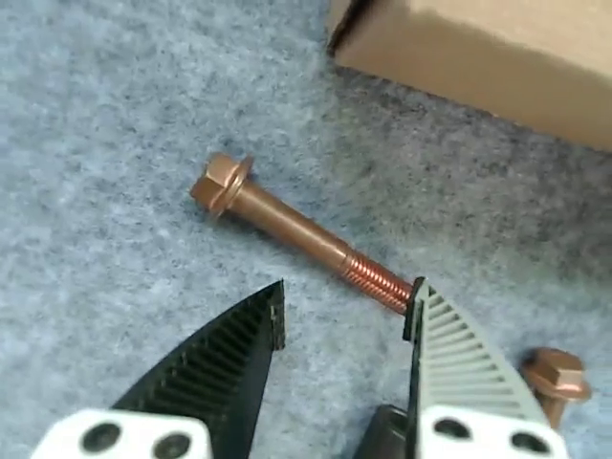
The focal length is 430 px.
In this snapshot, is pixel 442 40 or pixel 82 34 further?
pixel 82 34

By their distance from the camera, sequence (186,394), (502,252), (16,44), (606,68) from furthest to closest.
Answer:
(502,252) → (16,44) → (186,394) → (606,68)

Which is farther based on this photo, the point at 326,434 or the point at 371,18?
the point at 326,434

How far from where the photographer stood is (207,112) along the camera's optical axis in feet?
0.382

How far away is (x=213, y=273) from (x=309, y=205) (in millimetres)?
34

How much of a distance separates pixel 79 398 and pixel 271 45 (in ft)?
0.378

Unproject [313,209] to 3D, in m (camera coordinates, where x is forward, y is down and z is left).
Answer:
(0.125, -0.006, -0.002)

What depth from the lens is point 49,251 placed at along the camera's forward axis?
4.68 inches

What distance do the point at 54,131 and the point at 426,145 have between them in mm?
101

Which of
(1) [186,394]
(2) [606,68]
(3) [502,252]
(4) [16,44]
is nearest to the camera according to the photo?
(2) [606,68]

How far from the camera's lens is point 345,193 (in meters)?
0.125

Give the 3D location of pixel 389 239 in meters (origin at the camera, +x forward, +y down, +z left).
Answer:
(0.129, 0.003, -0.025)

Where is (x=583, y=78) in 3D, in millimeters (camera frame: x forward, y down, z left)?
(67, -23, -43)

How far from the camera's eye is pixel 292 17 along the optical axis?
0.376 feet

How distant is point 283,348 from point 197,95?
0.241 feet

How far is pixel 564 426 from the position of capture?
14.9 centimetres

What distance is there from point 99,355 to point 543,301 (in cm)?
13.7

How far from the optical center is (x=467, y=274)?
0.440 feet

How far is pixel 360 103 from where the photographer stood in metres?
0.120

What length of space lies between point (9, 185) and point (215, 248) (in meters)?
0.056

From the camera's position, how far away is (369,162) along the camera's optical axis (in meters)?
0.124

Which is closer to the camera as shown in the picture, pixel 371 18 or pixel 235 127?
pixel 371 18

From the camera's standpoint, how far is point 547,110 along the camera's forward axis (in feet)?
0.322
